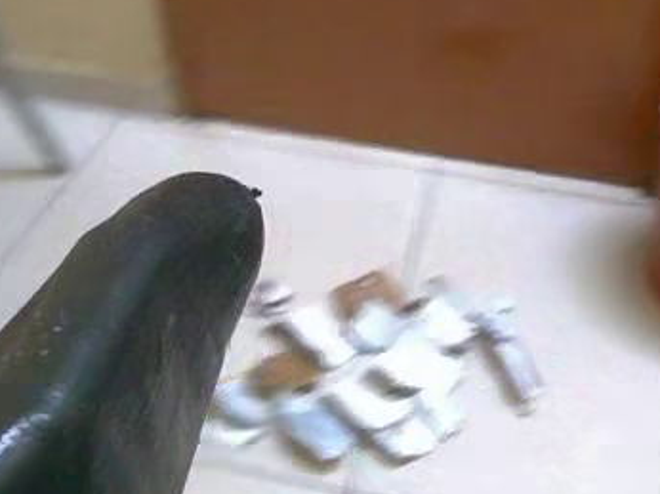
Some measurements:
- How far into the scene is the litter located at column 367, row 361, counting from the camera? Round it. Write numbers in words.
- Ninety-eight centimetres.
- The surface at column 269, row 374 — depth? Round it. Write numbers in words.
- Ninety-eight centimetres.
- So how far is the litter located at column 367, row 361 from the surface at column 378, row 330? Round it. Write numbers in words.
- Four centimetres.
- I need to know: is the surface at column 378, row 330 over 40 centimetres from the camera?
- Yep.
